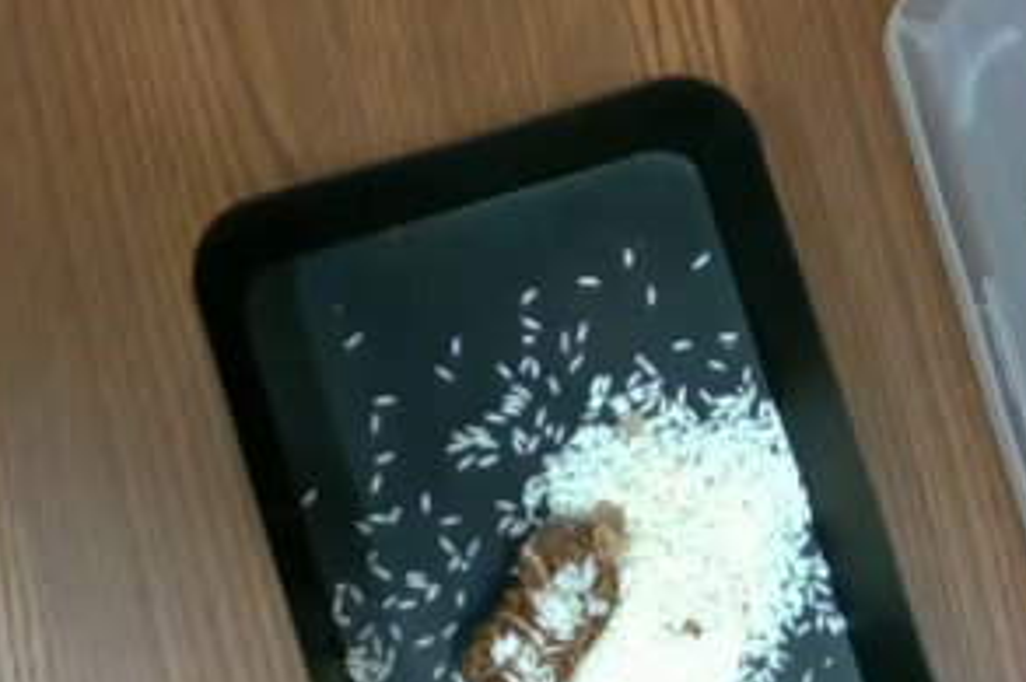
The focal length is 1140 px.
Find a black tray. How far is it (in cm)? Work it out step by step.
Location: (365, 271)
Opposite edges: (301, 641), (864, 470)
Size in pixels = sqrt((864 - 301)**2 + (641 - 470)**2) = 588 px
Real size ~ 19.9 cm
Depth = focal length * real size / size in pixels = 1140 * 19.9 / 588 = 38.6 cm
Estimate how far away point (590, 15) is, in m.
0.405
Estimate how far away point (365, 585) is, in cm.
39.0
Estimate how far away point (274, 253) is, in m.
0.391
